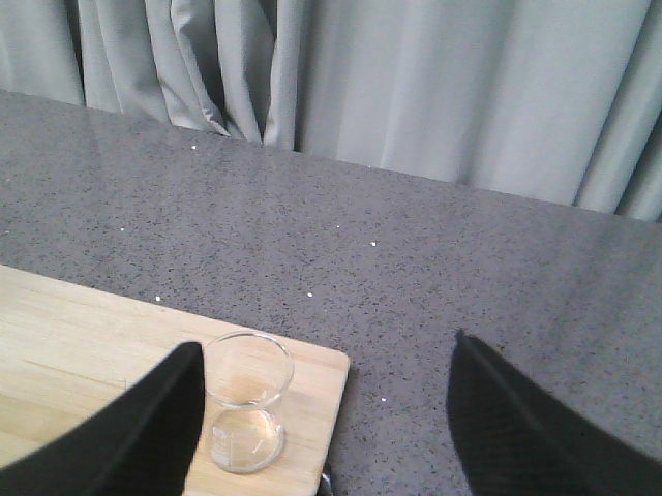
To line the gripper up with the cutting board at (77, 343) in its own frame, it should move 165 mm to the left and 110 mm down.
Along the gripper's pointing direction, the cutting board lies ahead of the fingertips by 190 mm.
